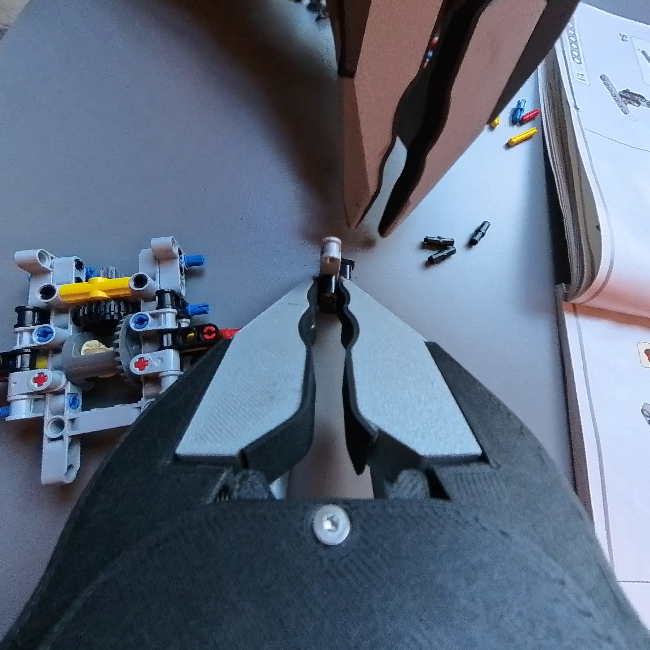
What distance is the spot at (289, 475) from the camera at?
~136 mm
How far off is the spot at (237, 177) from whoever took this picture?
~164 mm
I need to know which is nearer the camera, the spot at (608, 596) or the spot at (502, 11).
The spot at (608, 596)
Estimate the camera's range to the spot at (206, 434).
~69 mm
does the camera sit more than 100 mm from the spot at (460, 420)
No
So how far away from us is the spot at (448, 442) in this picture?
~68 mm
